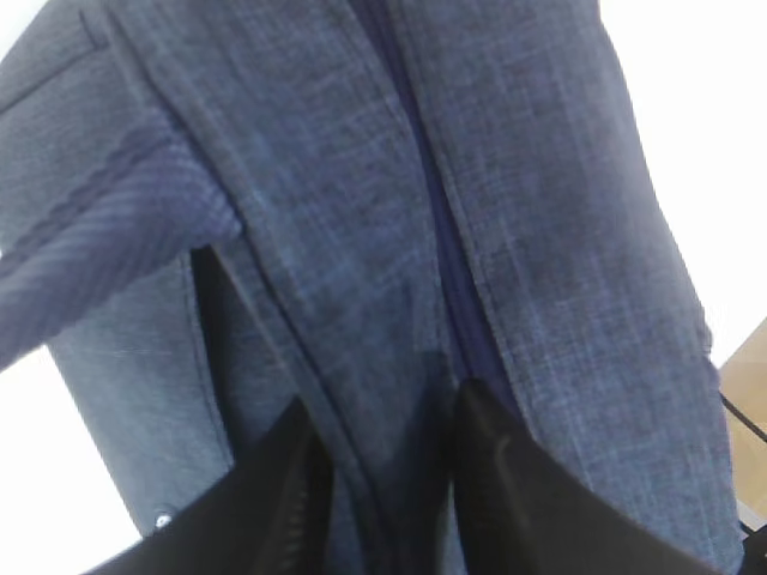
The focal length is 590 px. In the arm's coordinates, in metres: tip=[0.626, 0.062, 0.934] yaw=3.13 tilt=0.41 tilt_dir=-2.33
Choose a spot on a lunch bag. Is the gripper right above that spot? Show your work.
Lunch bag: pixel (361, 216)
Where the gripper would land: (397, 441)
Gap right in the image ≈ -0.013 m
Gap up in the image ≈ 0.046 m
Image right, in the arm's axes = (cos(yaw), sin(yaw)) = (cos(3.13), sin(3.13)) = (-1.000, 0.012)
Image up, in the arm's axes = (-sin(yaw), cos(yaw)) = (-0.012, -1.000)
Move = gap right · image right + gap up · image up = -0.013 · (-1.000, 0.012) + 0.046 · (-0.012, -1.000) = (0.012, -0.046) m
Goal = tip + move = (0.626, 0.062) + (0.012, -0.046) = (0.638, 0.016) m
Distance to move = √(0.012² + (-0.046)²) = 0.048 m
Lined up (within 0.02 m)? 0.048 ≥ 0.02, so no
